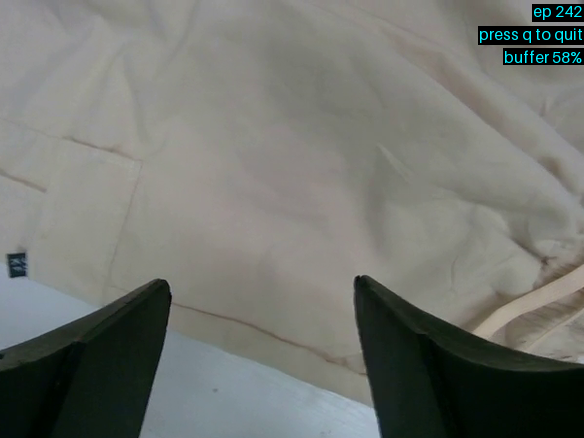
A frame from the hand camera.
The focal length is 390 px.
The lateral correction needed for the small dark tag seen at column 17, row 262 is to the left.
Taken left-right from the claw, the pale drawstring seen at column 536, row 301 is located 161 millimeters to the right.
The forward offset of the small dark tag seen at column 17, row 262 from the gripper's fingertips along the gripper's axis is 95 millimeters.
